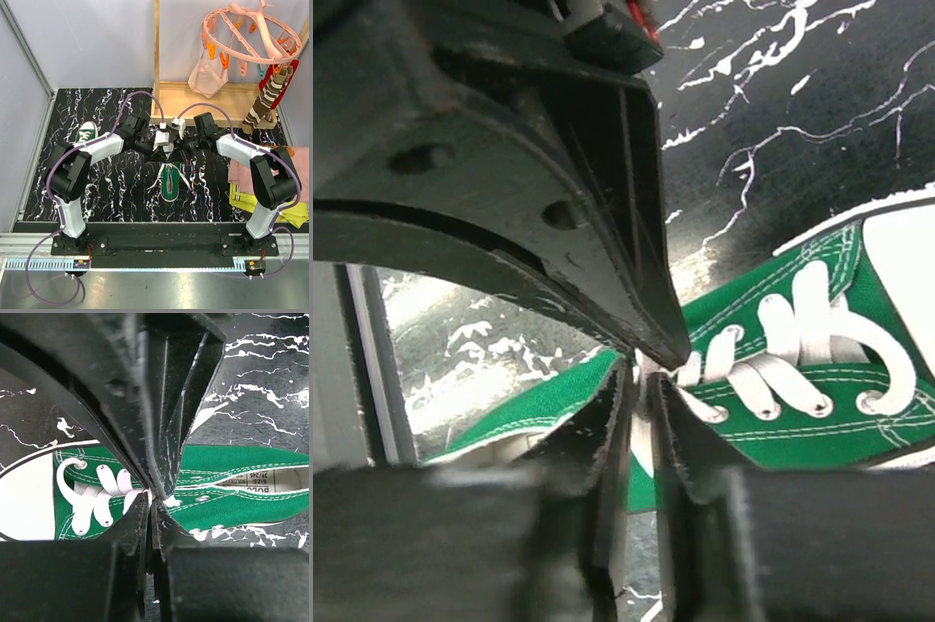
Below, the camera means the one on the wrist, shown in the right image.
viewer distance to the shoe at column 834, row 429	0.169 meters
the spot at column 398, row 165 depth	0.063 meters
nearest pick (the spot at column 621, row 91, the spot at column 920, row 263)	the spot at column 621, row 91
